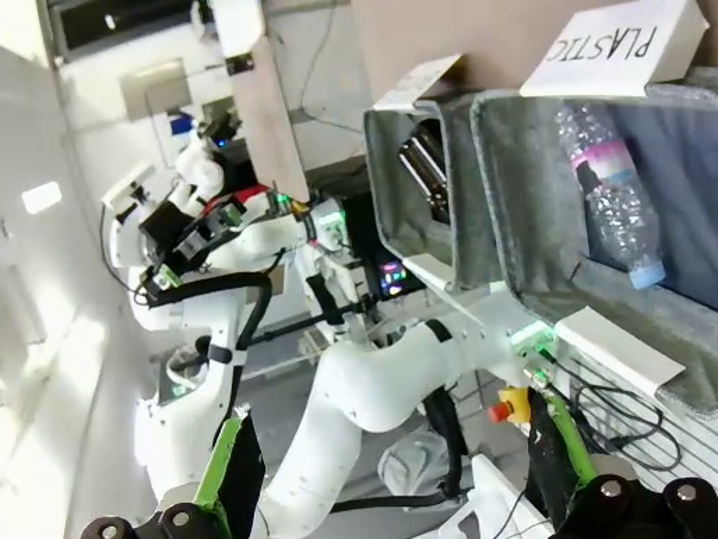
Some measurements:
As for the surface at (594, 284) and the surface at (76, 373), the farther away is the surface at (76, 373).
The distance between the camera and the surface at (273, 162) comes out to 6.3 ft.
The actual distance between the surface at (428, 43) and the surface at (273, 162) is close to 4.4 ft.
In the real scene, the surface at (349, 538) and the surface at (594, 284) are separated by 9.9 ft, point to point.
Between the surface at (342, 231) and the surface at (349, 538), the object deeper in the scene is the surface at (349, 538).
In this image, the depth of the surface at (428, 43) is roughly 2.2 ft.
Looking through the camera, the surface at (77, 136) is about 14.9 ft away.
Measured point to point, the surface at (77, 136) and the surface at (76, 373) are 9.0 ft apart.
